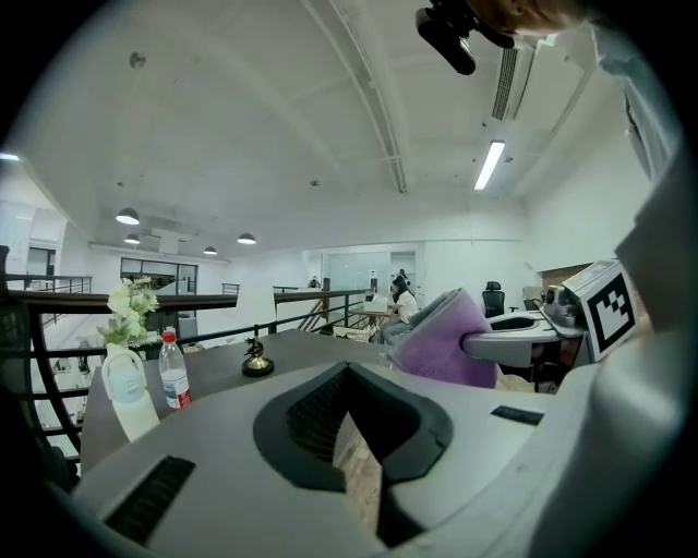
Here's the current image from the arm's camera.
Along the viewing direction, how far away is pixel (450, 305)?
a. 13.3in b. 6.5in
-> b.
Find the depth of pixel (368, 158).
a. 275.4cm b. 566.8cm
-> a.
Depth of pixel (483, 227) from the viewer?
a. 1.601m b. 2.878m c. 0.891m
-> b.
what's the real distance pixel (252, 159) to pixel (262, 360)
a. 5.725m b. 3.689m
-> b.
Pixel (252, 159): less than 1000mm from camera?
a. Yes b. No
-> b.
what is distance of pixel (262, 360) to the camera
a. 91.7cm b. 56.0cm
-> b.
